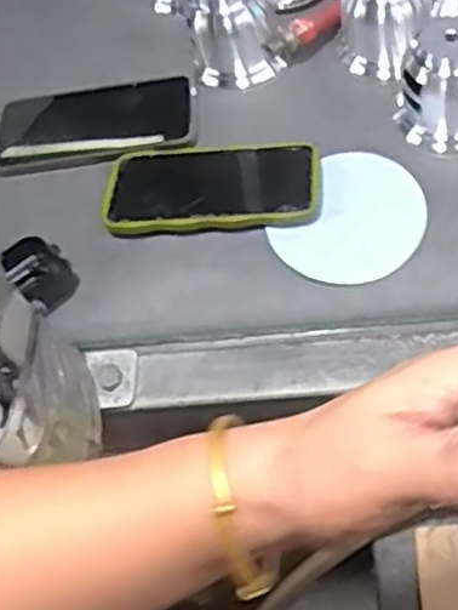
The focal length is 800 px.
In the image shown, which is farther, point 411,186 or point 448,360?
point 411,186

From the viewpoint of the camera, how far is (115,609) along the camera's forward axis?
308mm

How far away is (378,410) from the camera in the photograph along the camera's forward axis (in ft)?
0.829

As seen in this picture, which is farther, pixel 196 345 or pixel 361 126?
pixel 361 126

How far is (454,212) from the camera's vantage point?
0.581 metres

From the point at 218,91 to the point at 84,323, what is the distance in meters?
0.239

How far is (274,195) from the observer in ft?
2.003

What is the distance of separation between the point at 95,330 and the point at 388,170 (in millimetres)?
250

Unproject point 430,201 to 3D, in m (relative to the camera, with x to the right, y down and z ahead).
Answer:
(0.153, -0.078, 0.588)

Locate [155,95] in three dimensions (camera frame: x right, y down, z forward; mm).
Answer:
(-62, -181, 690)

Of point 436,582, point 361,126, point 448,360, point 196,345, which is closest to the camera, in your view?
point 448,360

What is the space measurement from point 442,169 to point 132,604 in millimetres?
418

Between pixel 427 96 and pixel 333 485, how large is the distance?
41.1 centimetres

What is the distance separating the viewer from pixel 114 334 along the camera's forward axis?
1.954ft

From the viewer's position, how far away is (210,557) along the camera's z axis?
295 millimetres

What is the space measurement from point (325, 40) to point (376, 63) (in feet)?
0.169

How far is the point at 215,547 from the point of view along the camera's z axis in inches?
11.38

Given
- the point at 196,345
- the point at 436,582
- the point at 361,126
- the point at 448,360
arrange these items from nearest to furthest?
1. the point at 448,360
2. the point at 436,582
3. the point at 196,345
4. the point at 361,126

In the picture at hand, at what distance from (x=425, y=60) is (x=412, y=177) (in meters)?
0.091

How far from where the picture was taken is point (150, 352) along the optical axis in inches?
22.64

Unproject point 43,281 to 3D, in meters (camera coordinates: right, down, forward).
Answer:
(-0.134, -0.019, 0.620)

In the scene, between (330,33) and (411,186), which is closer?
(411,186)

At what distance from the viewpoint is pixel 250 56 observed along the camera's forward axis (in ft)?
2.184
